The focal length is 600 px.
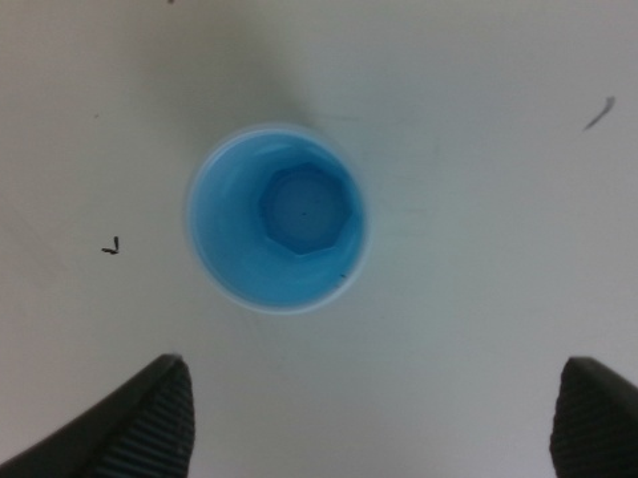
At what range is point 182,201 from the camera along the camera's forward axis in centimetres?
30.1

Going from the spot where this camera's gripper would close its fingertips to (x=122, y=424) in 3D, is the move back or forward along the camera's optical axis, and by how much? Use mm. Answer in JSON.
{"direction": "back", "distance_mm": 29}

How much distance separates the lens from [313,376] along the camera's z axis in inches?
11.91

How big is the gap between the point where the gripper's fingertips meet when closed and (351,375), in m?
0.185

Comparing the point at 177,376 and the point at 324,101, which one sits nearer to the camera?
the point at 177,376

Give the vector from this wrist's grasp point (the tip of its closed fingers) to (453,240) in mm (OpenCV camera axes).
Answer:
(55, -32, 170)

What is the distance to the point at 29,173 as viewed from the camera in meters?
0.308

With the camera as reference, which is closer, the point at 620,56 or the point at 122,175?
the point at 620,56

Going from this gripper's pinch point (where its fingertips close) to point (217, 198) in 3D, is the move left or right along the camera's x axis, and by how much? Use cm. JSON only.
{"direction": "left", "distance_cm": 5.1}

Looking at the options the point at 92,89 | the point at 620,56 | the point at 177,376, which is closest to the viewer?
the point at 177,376

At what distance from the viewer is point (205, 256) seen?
0.223 meters

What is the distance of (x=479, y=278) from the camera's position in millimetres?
289

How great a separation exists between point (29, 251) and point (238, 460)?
151mm

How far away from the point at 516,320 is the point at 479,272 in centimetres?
2.9

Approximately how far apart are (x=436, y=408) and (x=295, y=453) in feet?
0.247

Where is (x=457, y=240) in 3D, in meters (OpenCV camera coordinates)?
(0.067, 0.001, 0.289)

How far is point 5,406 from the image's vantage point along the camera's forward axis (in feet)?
1.051

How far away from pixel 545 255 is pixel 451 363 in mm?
69

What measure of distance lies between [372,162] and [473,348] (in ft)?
0.339

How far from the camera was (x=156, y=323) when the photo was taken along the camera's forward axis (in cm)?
30.8

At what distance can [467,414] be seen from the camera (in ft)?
0.970

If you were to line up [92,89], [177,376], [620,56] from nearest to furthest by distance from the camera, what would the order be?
[177,376], [620,56], [92,89]

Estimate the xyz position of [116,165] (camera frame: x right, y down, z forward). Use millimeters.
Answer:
(-101, -37, 303)

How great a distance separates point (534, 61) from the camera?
27.9 centimetres

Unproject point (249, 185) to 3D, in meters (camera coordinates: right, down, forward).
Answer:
(-0.031, -0.024, 0.271)

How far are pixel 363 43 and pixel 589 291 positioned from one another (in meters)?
0.160
